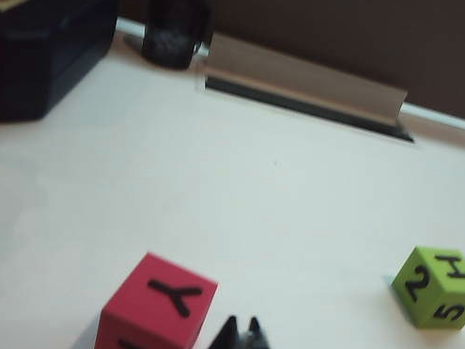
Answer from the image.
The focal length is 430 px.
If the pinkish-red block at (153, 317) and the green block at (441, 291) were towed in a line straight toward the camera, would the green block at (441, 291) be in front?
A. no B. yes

A. no

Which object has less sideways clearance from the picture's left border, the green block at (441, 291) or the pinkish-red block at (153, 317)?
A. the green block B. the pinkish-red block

B. the pinkish-red block

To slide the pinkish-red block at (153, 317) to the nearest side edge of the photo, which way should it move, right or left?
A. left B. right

A. left

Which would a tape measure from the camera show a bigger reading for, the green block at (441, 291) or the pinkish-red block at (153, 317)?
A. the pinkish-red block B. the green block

B. the green block

